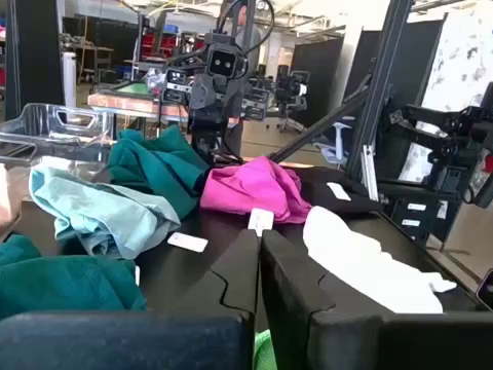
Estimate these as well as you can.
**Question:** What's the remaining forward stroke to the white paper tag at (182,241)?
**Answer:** 306 millimeters

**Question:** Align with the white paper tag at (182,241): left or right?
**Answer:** Left

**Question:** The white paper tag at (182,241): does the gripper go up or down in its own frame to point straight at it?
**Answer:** Down

